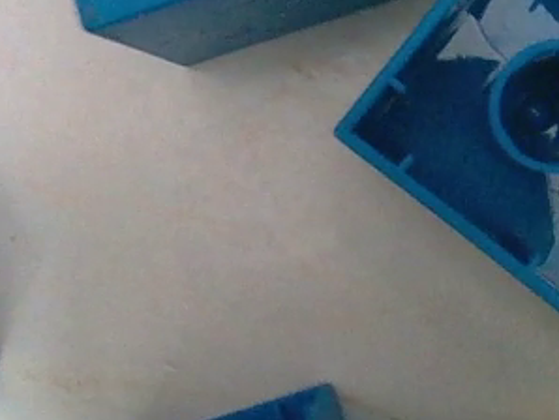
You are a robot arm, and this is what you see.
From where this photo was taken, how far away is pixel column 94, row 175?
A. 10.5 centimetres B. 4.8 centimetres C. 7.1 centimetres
A
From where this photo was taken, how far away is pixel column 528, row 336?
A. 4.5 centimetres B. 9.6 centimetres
B
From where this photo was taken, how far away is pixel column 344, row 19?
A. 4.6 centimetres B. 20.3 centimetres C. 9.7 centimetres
C
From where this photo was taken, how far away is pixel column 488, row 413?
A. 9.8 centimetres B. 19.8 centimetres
A
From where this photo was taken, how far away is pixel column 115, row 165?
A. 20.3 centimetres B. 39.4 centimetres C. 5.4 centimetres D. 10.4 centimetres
D
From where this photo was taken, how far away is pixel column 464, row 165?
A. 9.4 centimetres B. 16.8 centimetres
A
